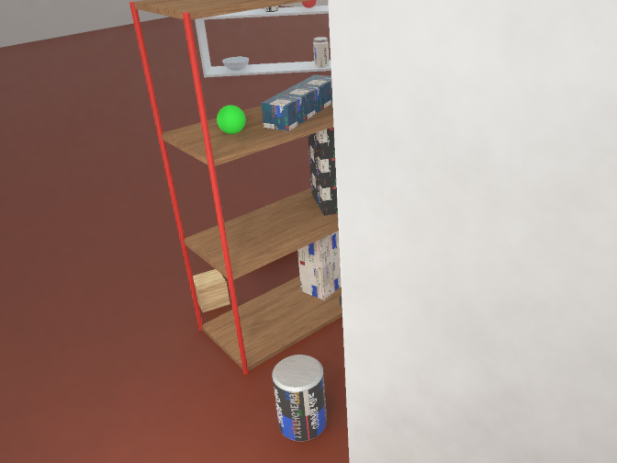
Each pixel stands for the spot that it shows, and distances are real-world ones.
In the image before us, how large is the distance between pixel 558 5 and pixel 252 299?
2.973ft

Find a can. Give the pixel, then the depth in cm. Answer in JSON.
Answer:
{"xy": [300, 397], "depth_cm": 78.4}

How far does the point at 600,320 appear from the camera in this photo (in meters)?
0.372

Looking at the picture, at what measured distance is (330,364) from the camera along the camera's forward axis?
969 mm

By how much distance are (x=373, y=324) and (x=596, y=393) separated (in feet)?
0.606

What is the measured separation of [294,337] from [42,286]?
23.52 inches

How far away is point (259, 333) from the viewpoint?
1040 mm

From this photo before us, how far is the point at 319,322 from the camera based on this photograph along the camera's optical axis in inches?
41.51

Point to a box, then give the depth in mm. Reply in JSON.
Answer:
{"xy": [297, 103], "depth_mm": 862}

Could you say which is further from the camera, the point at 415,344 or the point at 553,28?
the point at 415,344

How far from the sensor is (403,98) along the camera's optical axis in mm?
380

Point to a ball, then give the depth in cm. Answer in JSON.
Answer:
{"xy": [230, 119], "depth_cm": 83.3}

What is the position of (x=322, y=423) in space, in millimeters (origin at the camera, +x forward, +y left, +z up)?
(834, -22, -286)

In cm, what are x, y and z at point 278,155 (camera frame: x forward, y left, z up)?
(180.8, 9.5, 24.3)

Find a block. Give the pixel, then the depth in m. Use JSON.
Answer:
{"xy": [211, 290], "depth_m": 1.106}

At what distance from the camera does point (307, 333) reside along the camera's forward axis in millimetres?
1033

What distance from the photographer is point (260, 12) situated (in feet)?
8.614

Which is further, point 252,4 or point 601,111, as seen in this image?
point 252,4

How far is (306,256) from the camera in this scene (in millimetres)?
1088

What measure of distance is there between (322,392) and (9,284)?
81.9cm
